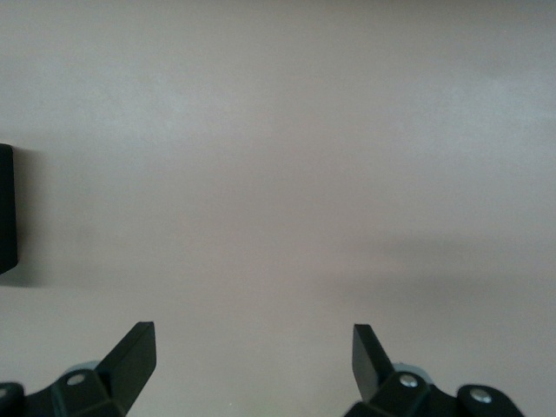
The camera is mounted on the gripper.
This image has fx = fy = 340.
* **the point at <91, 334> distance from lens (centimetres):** 62.8
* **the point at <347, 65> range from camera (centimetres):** 54.5
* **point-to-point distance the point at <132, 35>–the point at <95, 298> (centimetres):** 46.6
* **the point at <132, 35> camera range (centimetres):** 54.5
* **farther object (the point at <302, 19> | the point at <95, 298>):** point at <95, 298>
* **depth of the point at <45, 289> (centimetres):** 61.6
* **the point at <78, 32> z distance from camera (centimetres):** 54.6
